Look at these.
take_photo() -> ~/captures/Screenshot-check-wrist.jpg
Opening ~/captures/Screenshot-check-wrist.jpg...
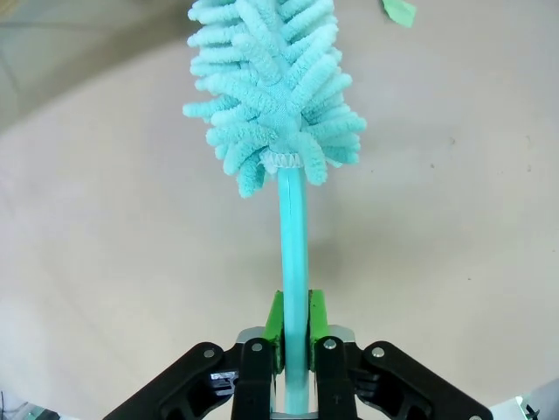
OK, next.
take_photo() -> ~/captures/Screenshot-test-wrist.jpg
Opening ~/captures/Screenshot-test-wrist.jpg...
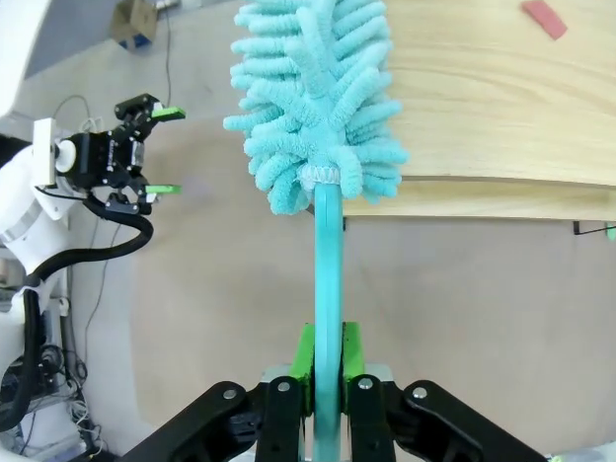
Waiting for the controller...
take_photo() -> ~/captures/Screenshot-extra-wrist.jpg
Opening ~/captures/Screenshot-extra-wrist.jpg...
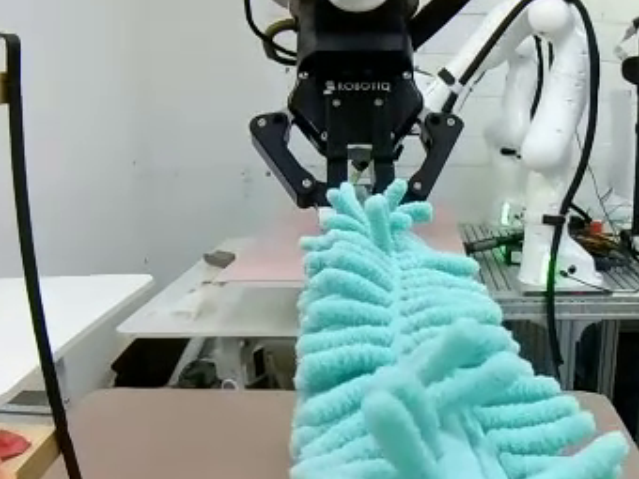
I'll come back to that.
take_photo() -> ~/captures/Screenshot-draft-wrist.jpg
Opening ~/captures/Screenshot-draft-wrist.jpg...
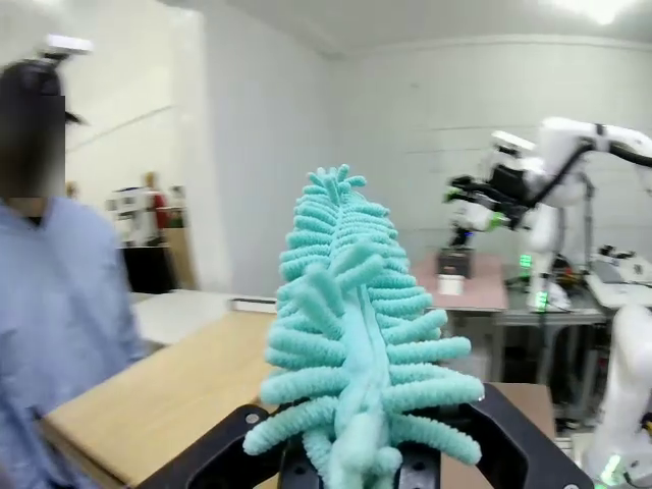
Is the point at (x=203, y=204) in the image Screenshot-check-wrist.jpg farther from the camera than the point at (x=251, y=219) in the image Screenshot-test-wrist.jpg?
no
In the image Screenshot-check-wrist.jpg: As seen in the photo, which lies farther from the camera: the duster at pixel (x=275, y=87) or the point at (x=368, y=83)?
the point at (x=368, y=83)
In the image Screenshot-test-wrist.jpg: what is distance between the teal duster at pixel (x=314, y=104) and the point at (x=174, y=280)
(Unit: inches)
approximately 23.1 inches
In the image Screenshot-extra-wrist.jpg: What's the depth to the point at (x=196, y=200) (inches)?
approximately 126.0 inches
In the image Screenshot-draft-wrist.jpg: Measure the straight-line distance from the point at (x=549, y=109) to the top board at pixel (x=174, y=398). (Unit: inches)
approximately 131.6 inches
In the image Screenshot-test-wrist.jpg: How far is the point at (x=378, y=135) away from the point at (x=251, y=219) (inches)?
approximately 18.9 inches
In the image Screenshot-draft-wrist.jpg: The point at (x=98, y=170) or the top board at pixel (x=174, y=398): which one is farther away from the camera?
the point at (x=98, y=170)
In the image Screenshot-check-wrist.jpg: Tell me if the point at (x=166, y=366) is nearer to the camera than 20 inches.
yes
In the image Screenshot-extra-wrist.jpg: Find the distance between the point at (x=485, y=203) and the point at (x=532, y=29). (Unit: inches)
approximately 52.0 inches
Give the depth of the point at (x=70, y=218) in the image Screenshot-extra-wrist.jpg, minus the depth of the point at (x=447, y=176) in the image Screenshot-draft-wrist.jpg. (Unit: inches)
-22.6 inches
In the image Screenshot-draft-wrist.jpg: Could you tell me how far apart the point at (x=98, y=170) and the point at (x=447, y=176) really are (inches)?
approximately 153.9 inches
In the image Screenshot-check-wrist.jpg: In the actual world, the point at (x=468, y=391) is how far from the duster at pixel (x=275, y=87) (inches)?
approximately 11.9 inches
